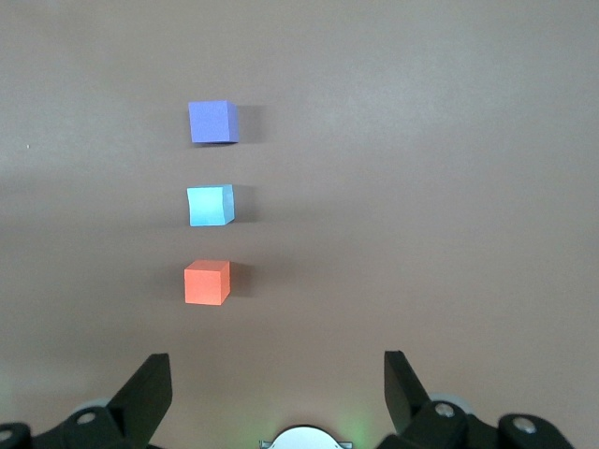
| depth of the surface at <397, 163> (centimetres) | 59.9 |
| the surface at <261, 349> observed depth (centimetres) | 68.7 |
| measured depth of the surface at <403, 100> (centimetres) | 57.8 |
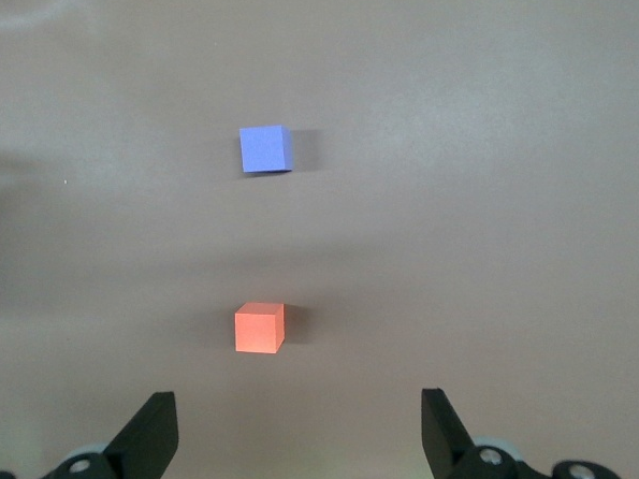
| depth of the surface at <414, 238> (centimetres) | 62.6 |
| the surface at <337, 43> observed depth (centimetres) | 60.1 |
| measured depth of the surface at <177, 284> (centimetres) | 69.0 |
